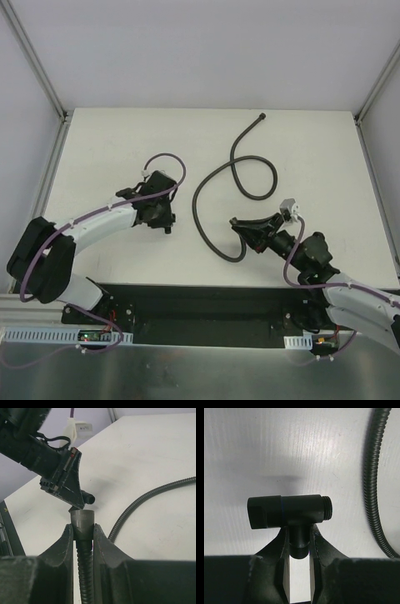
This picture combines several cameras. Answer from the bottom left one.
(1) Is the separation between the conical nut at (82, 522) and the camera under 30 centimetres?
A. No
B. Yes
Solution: B
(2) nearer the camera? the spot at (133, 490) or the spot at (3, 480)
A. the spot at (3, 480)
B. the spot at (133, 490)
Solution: B
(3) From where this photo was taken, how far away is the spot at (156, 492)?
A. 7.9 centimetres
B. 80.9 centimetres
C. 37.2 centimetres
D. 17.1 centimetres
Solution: C
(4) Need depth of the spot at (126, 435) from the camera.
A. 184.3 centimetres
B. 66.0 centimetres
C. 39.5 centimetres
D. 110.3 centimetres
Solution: B
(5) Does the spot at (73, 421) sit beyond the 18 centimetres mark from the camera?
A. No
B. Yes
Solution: B
